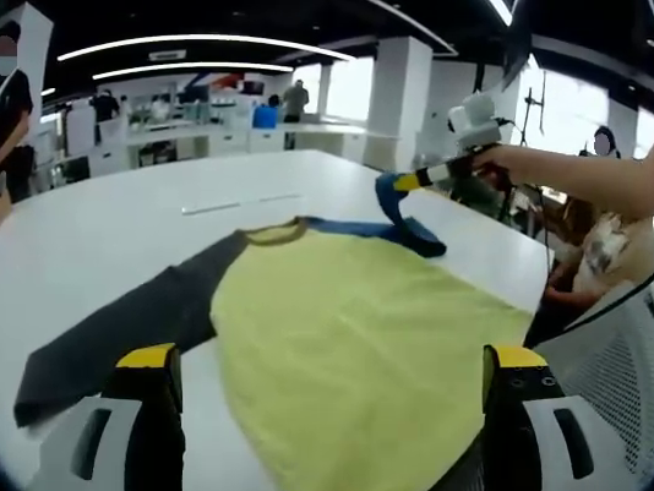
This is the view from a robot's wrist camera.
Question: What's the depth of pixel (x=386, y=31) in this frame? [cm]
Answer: 311.7 centimeters

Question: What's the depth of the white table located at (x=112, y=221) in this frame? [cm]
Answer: 43.7 centimeters

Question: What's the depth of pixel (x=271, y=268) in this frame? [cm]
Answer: 35.9 centimeters

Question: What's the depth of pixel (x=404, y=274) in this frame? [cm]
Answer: 37.6 centimeters

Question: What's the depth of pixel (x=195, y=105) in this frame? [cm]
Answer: 463.3 centimeters

